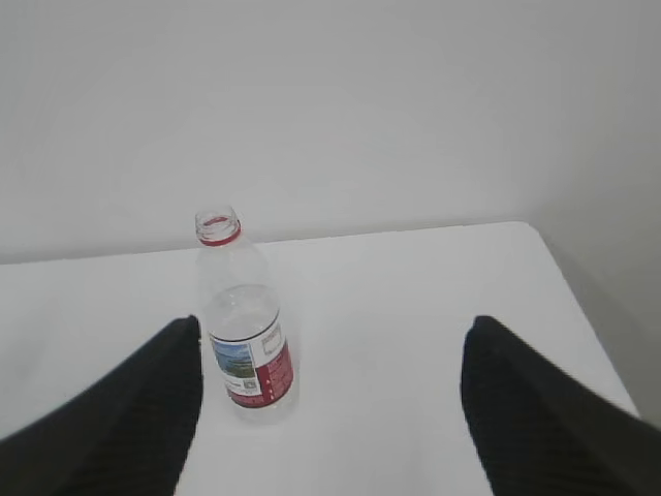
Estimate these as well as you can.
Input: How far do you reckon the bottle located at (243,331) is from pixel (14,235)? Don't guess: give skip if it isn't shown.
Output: 46.9cm.
